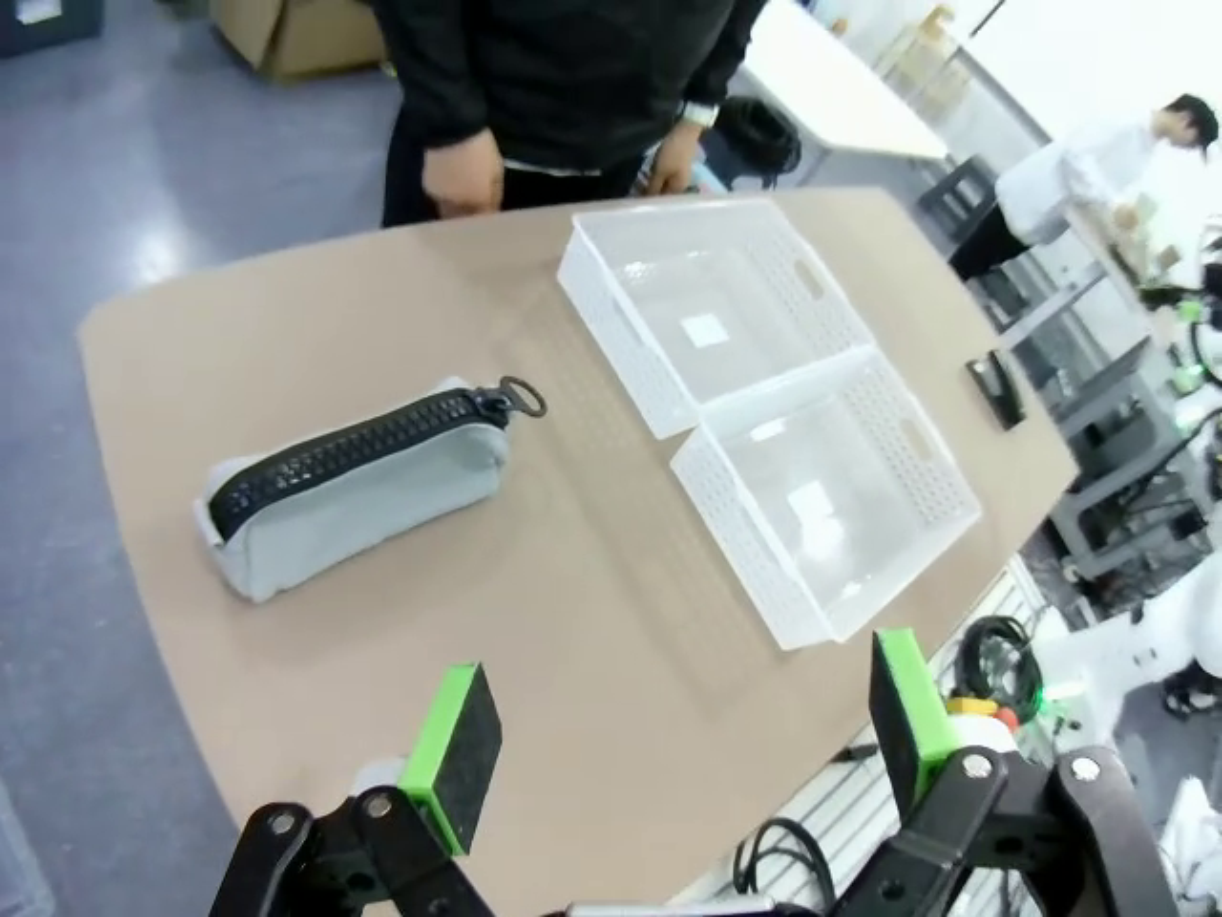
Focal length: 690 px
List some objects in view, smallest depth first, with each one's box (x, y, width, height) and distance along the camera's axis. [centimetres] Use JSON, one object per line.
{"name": "gray pencil case", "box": [193, 376, 353, 226], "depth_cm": 38.0}
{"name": "white plastic basket", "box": [672, 352, 309, 298], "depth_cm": 67.3}
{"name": "white plastic basket", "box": [559, 201, 314, 238], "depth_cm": 71.0}
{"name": "wristwatch", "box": [680, 101, 40, 27], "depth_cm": 89.6}
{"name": "black stapler", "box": [966, 350, 59, 80], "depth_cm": 91.5}
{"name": "white table", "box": [741, 0, 208, 180], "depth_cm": 127.7}
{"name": "cardboard box", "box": [210, 0, 176, 78], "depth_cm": 170.7}
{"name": "gray chair", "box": [1052, 336, 99, 103], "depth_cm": 196.3}
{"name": "gray chair", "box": [980, 269, 78, 123], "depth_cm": 302.4}
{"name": "gray chair", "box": [916, 157, 81, 86], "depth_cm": 333.0}

